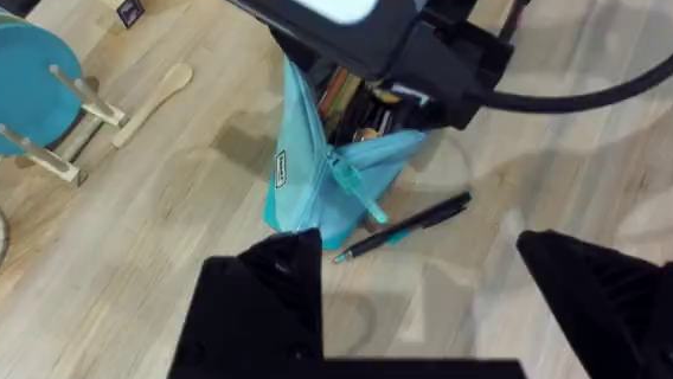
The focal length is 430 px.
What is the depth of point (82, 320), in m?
0.381
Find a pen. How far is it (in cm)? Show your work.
Position in the image: (404, 229)
Opposite edges: (335, 262), (471, 197)
Size in the image = sqrt((471 - 335)^2 + (262 - 197)^2) = 151 px
Physical size ≈ 14.3 cm
Distance = focal length * physical size / size in the image = 430 * 14.3 / 151 = 40.7 cm
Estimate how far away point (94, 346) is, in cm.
37.5
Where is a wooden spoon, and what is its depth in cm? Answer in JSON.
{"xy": [155, 98], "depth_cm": 44.1}
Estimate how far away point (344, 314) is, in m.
0.387
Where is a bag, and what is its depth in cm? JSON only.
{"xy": [305, 181], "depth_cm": 33.7}
